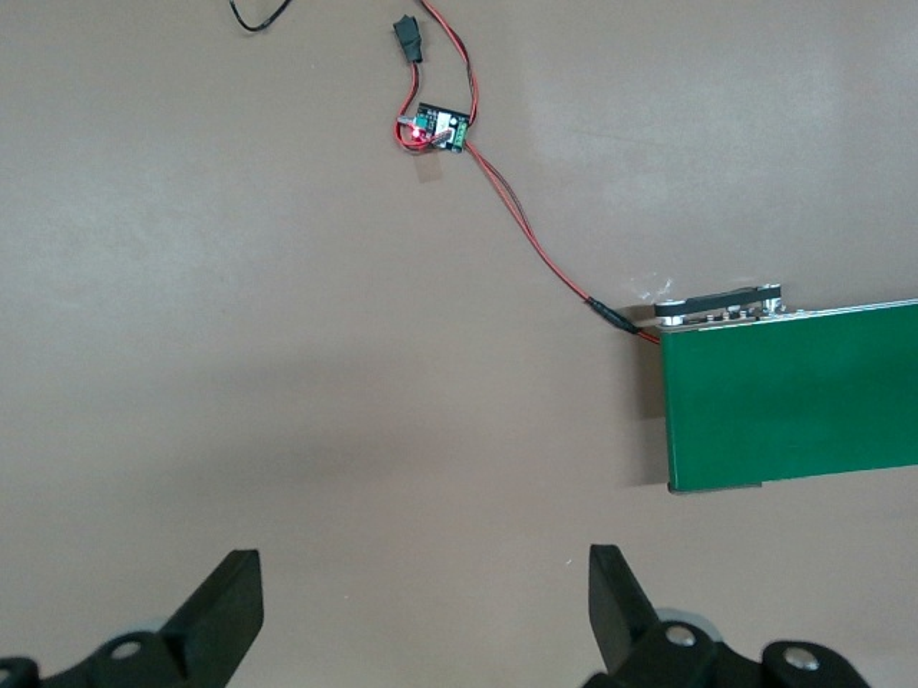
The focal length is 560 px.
| vertical error from the tool axis to the small circuit board at column 445, row 125, wrist view | up by 24 cm |
| gripper advance needed to reach the small circuit board at column 445, row 125 | 37 cm |
